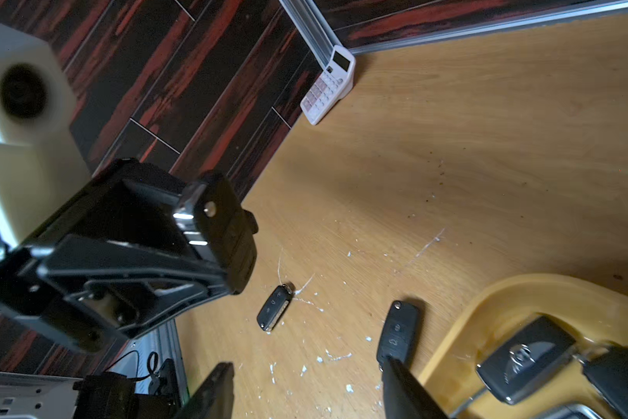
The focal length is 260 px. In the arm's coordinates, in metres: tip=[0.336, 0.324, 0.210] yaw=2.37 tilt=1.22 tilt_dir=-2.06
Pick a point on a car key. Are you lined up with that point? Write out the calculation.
Car key: pixel (396, 345)
Going straight down, the gripper lands at: (449, 415)
Offset right in the image ≈ -0.028 m
Offset up in the image ≈ 0.053 m
Image right, in the arm's axes = (cos(yaw), sin(yaw)) = (cos(2.37), sin(2.37)) = (-0.717, 0.697)
Image up, in the arm's axes = (-sin(yaw), cos(yaw)) = (-0.697, -0.717)
Move = offset right × image right + offset up × image up = -0.028 × (-0.717, 0.697) + 0.053 × (-0.697, -0.717) = (-0.017, -0.058) m
New position = tip + move = (0.336, 0.324) + (-0.017, -0.058) = (0.319, 0.266) m
Length of the move = √((-0.017)² + (-0.058)²) = 0.060 m
Lined up (within 0.02 m)? 0.060 ≥ 0.02, so no
